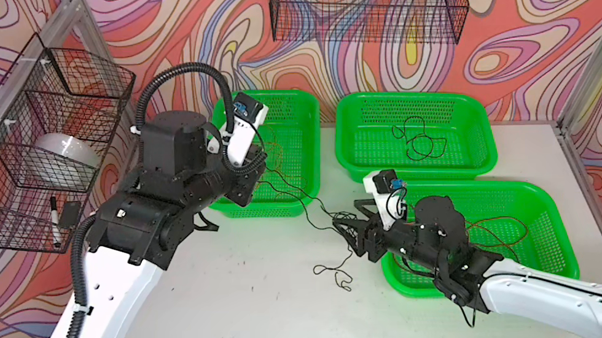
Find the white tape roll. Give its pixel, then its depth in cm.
(58, 156), 70.6 cm
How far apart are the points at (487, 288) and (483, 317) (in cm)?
33.9
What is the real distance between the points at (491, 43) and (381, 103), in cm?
30.5
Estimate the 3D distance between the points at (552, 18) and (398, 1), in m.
0.368
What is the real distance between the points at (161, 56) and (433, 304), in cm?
85.7
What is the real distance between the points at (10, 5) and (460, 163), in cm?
100.5
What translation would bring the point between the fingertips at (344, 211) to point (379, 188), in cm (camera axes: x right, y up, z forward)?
5.2, 4.6, -10.0
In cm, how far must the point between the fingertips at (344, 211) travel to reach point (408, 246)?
14.5
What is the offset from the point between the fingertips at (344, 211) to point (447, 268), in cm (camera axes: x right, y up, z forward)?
14.4, -6.6, -15.9
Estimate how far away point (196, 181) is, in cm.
53.5
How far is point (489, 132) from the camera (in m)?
1.100
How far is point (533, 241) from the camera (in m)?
0.992
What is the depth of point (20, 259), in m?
0.809
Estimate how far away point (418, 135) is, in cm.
121.1
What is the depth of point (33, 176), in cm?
73.9
